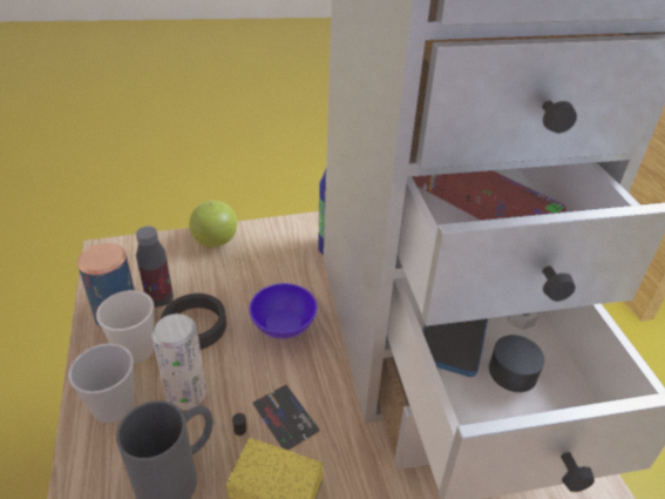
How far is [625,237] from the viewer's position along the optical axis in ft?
1.69

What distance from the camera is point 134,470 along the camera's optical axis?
621mm

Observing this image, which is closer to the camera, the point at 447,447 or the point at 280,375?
the point at 447,447

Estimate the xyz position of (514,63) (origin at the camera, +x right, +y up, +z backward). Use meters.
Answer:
(0.147, 0.150, -0.457)

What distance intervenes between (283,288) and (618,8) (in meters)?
0.61

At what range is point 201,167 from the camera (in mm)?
2353

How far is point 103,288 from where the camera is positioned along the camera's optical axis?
0.82 m

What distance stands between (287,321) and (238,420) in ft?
0.64

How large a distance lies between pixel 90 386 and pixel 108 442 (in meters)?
0.08

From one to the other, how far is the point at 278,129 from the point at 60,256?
43.55 inches

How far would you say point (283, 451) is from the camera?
700mm

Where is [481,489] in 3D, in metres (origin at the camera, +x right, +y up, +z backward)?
(0.135, -0.217, -0.541)

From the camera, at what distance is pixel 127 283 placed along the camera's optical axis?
2.774 feet

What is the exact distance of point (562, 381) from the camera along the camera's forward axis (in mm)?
657

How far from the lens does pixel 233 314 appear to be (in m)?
0.91
